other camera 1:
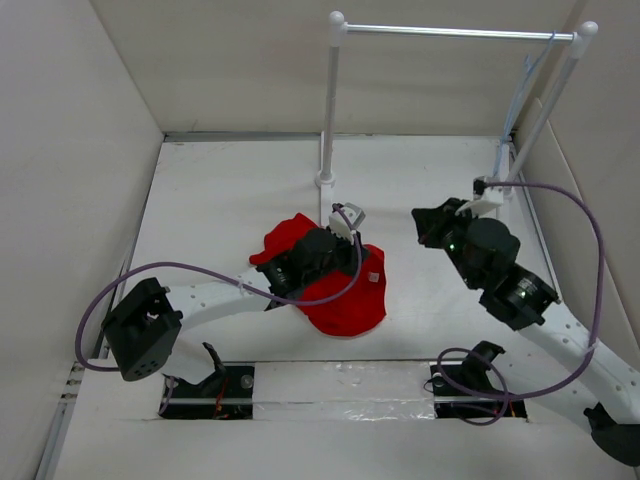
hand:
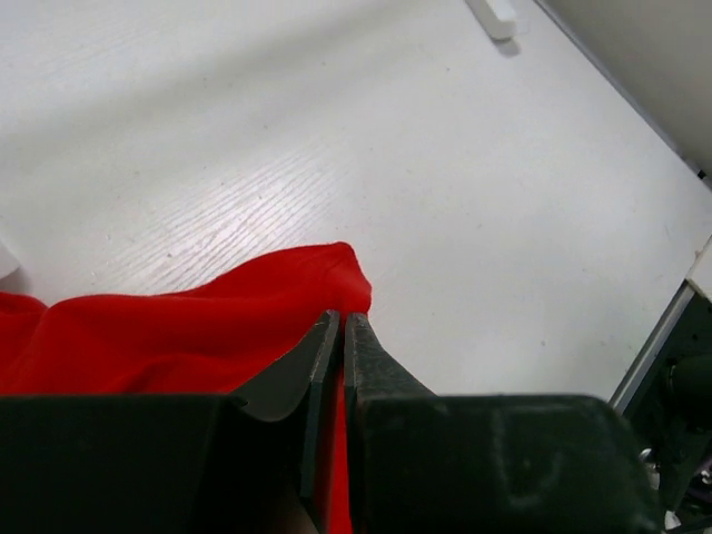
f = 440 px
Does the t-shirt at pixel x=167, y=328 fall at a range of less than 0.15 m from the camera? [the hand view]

no

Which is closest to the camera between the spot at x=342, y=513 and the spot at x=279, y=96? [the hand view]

spot at x=342, y=513

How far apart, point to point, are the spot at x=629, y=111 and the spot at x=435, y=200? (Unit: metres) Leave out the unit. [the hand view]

0.297

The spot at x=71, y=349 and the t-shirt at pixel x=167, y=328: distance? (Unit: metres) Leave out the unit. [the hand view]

0.048

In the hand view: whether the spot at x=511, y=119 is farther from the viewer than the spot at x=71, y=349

yes

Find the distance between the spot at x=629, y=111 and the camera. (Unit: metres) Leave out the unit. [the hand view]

0.487

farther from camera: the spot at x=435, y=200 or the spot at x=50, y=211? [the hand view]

spot at x=435, y=200

